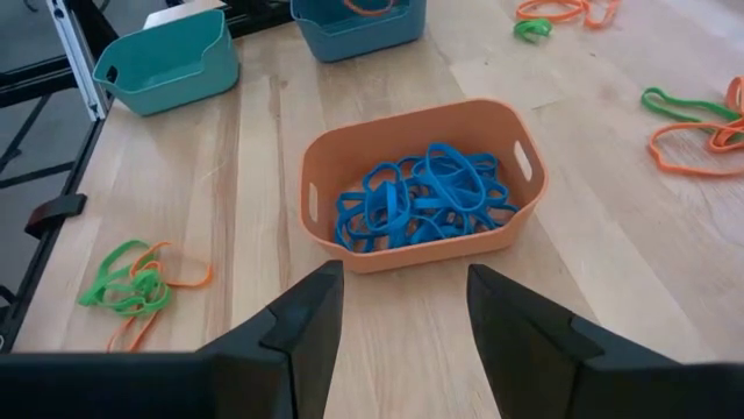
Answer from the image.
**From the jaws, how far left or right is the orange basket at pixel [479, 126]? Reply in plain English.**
2.7 inches to the right or so.

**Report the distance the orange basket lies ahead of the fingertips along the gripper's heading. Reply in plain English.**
Approx. 7.5 inches.

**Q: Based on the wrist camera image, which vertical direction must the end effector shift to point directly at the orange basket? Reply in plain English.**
It has to go up to point at the orange basket.

